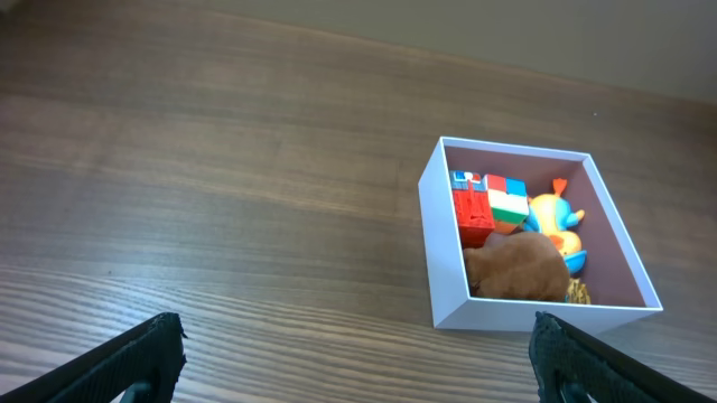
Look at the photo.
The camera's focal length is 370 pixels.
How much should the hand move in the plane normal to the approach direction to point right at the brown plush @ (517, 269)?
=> 15.3 centimetres to the right; 14.1 centimetres down.
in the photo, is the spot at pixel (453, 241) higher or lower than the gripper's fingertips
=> Higher.
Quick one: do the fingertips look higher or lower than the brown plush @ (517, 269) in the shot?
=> Lower.
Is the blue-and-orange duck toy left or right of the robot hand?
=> Right.
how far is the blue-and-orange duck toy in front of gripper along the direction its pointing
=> Approx. 30.9 centimetres.
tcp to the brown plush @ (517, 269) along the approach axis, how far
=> Approx. 21.8 centimetres.
